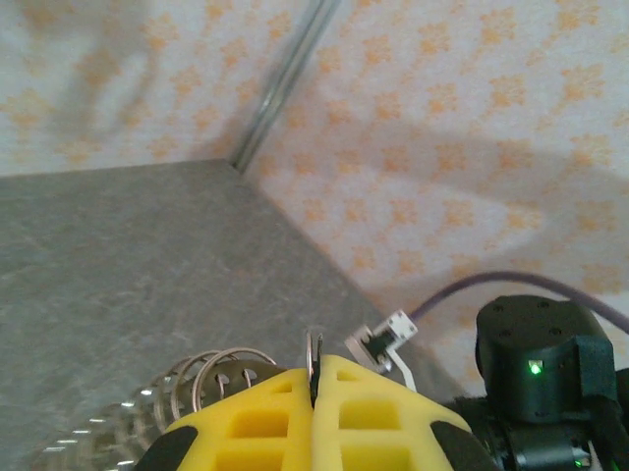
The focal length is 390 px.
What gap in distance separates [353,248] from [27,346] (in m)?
0.543

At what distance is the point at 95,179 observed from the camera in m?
0.572

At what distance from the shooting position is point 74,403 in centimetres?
34.8

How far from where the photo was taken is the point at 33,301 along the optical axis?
39.4cm

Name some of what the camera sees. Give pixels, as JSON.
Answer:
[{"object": "beaded chain", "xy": [119, 423]}, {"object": "keyring", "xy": [314, 351]}]

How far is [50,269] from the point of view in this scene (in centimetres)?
43.0

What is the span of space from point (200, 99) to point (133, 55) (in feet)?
0.509

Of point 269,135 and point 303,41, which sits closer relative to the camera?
point 303,41

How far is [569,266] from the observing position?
0.580 m

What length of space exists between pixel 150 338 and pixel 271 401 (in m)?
0.411

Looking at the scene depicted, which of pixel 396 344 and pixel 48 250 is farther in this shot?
pixel 48 250

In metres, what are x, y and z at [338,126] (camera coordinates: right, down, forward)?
(0.054, -0.207, 0.724)

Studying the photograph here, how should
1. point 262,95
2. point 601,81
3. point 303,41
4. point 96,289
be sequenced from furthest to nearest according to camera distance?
point 262,95 → point 303,41 → point 601,81 → point 96,289

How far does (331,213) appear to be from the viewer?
2.538ft

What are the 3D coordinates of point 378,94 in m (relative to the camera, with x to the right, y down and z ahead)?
(0.121, -0.248, 0.673)

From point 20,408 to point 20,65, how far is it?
0.353 m

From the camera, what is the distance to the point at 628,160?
518 mm

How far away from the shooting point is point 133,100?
0.555 meters
